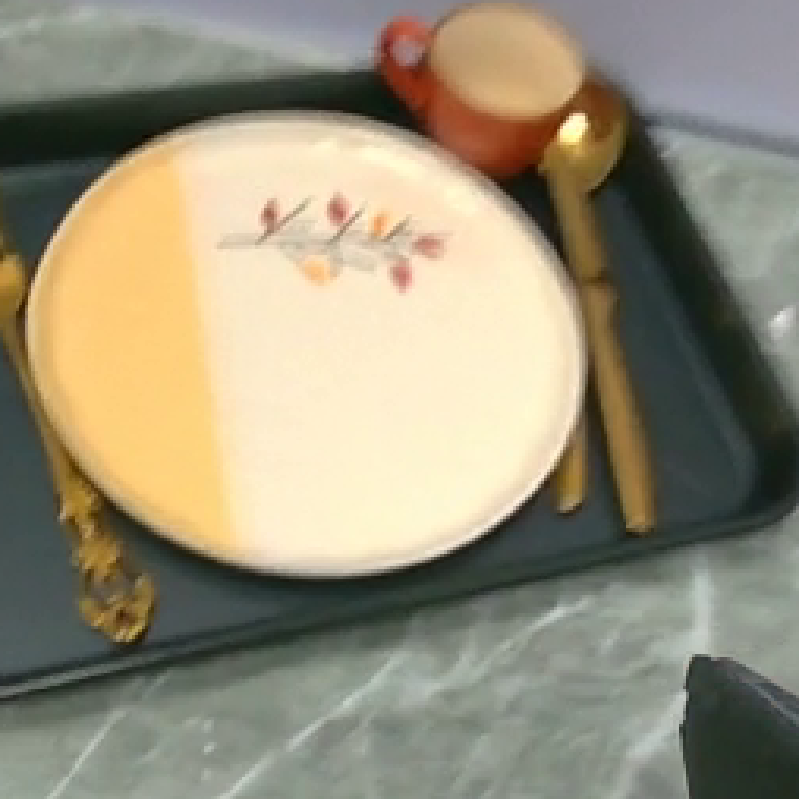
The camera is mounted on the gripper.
Can you tell whether the beige plate located at column 306, row 338 is broader than 10 centimeters?
(a) Yes
(b) No
Answer: a
Jaw opening for the small red cup located at column 489, row 77?
(a) 8.1 centimeters
(b) 13.1 centimeters
Answer: a
Camera-to-small red cup located at column 489, row 77 range?
(a) 49.1 centimeters
(b) 32.4 centimeters
Answer: a
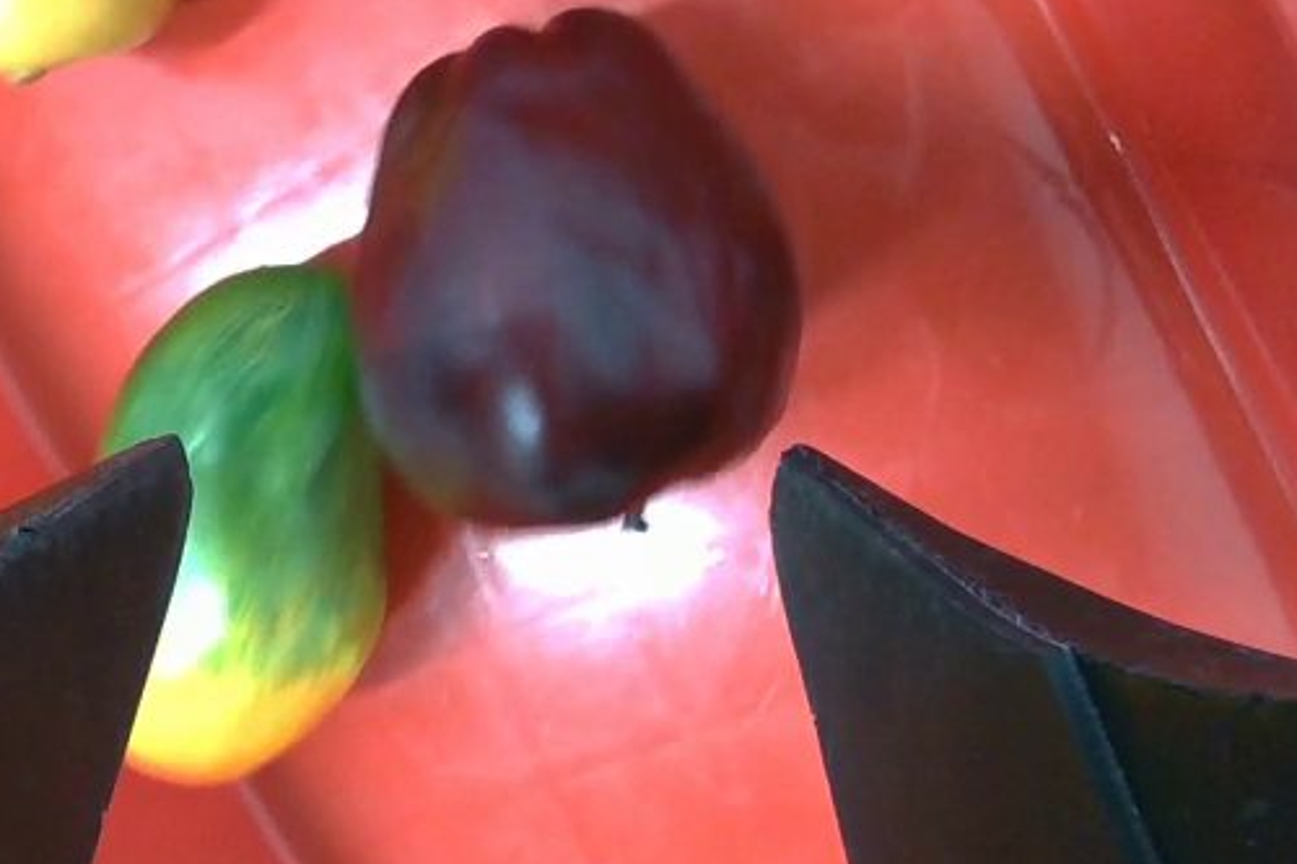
Can you tell whether the dark purple fruit located at column 577, row 289 is broader than 3 centimeters?
(a) Yes
(b) No
Answer: a
Camera-to-dark purple fruit located at column 577, row 289 range?
(a) 33.0 centimeters
(b) 49.7 centimeters
(c) 21.9 centimeters
(d) 14.5 centimeters
Answer: d
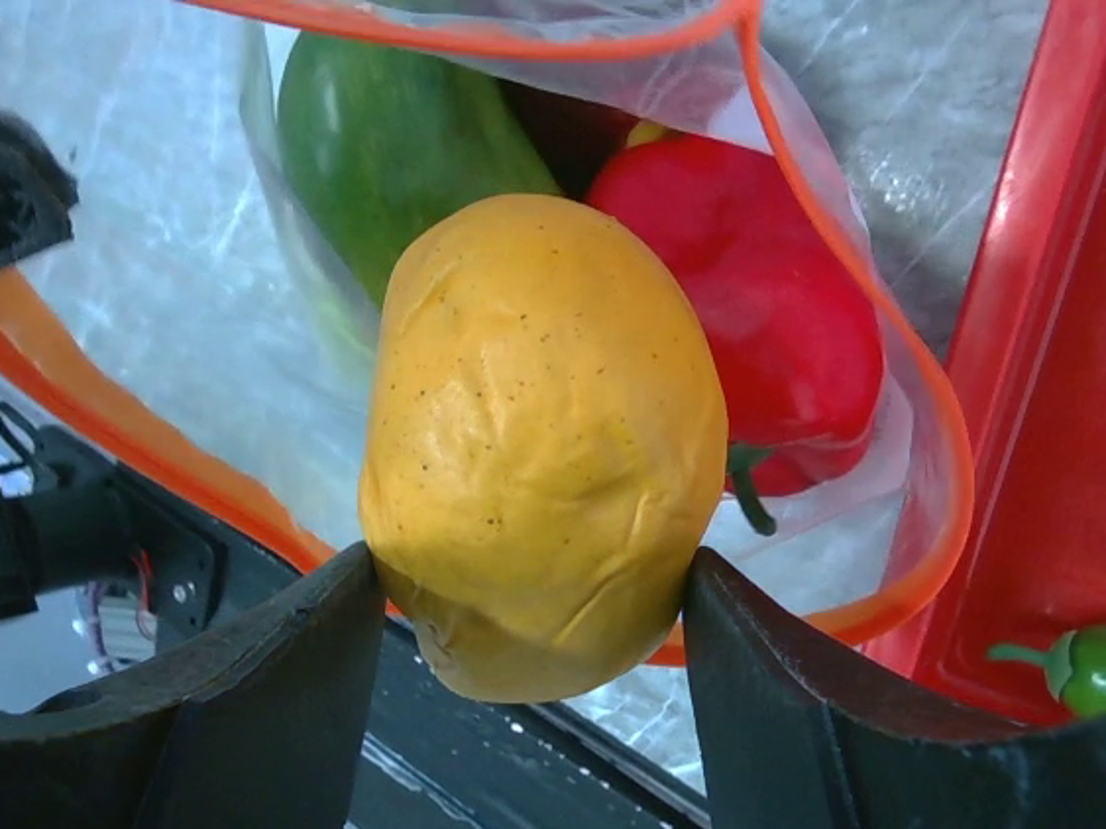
Can you tell whether the yellow mango located at column 541, row 472 is broader than 2.3 centimeters?
(a) No
(b) Yes
Answer: b
Camera-to-pepper located at column 1105, row 666 range?
(a) 9.7 centimeters
(b) 102.7 centimeters
(c) 46.8 centimeters
(d) 21.3 centimeters
Answer: d
